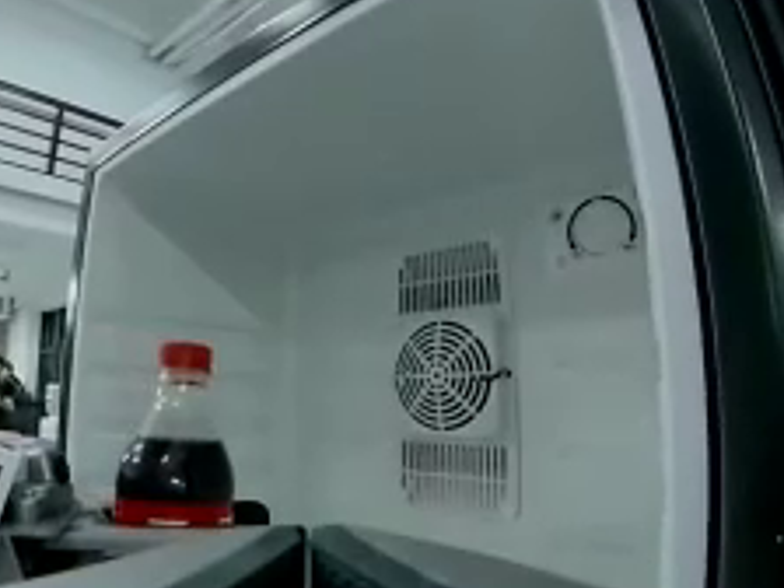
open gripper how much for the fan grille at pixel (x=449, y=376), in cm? 7.4 cm
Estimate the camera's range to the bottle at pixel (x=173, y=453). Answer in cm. 24.8 cm
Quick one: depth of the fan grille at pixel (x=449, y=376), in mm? 379 mm
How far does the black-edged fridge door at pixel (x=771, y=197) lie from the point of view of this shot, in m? 0.076 m
